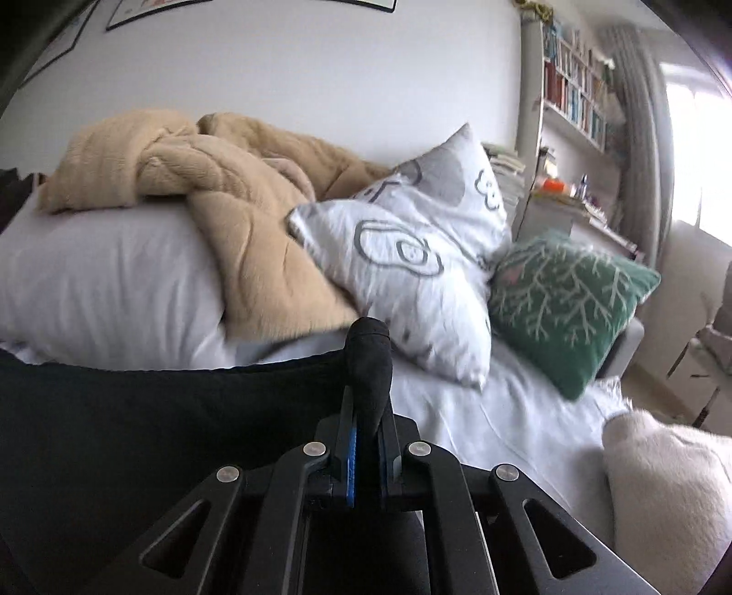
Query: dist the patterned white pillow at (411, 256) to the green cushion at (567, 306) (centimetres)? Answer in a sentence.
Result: It comes to 31.0 centimeters.
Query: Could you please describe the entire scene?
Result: In the foreground, the dark jaws of a gripper meet at a piece of black fabric. Behind it are a tan blanket, pale pillows, some with dark line drawings, and a green cushion with a white branching pattern. Shelves of books, a grey curtain and a bright window appear on the right.
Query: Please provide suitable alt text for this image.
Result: A gripper at a piece of black fabric in a room with pillows, a tan blanket and bookshelves.
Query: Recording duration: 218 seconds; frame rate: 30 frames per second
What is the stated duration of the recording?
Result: The stated duration of the recording is 218 seconds.
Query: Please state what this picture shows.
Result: The picture shows a black fabric item in a gripper's jaws, in front of a bed or sofa with pillows and a tan blanket.
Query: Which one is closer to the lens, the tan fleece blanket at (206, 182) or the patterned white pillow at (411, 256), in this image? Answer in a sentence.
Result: The tan fleece blanket is closer.
